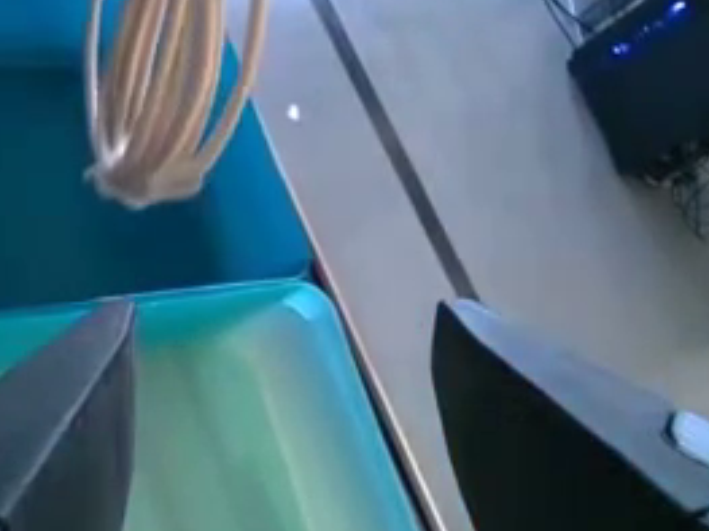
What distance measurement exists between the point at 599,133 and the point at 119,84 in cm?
279.9

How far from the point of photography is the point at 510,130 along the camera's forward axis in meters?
2.66

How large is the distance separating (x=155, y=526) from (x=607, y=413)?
377mm

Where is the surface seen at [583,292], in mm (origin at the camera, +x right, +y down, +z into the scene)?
(608, 66, 2519)

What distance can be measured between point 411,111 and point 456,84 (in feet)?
0.92

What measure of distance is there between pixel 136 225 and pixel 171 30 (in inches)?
6.20

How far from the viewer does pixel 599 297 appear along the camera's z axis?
255.3 centimetres

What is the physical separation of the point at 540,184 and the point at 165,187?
7.626ft

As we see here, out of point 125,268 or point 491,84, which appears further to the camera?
point 491,84

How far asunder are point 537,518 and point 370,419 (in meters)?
0.37

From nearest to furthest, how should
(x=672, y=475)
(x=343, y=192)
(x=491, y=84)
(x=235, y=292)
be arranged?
(x=672, y=475)
(x=235, y=292)
(x=343, y=192)
(x=491, y=84)

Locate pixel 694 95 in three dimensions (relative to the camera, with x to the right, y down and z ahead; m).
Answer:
(1.034, -0.534, 2.853)

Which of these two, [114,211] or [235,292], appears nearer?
[235,292]

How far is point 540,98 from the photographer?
9.415 ft

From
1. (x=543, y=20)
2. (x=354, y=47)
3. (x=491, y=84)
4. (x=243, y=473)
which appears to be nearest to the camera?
(x=243, y=473)

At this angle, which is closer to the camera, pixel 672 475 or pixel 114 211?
pixel 672 475

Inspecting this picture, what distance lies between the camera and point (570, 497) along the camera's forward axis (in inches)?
3.15

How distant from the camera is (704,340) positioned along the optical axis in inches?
110.80

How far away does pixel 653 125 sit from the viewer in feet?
9.59

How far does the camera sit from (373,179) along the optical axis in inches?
84.63

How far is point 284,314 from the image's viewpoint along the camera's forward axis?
0.47 meters

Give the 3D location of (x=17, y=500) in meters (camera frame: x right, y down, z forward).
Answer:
(-0.023, 0.016, 0.059)

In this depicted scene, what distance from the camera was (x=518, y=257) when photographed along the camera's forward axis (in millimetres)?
2396
